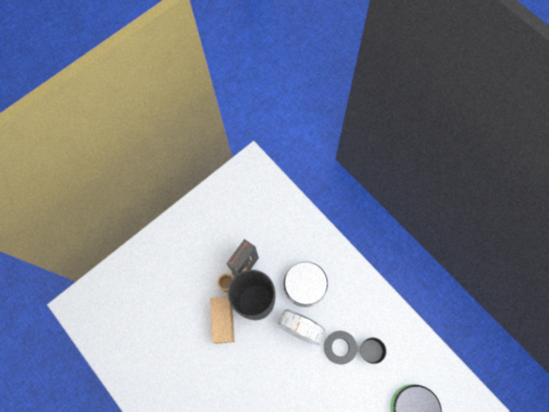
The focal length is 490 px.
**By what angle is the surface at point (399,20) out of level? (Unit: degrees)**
90

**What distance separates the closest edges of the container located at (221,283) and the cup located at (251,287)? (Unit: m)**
0.011

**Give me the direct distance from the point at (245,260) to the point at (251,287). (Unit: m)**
0.105

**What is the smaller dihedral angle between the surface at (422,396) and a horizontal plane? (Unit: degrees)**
0

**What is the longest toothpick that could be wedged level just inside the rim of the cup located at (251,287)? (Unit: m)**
0.075

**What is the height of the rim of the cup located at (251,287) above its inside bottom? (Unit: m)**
0.120

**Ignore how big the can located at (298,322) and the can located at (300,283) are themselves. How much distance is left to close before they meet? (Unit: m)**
0.019

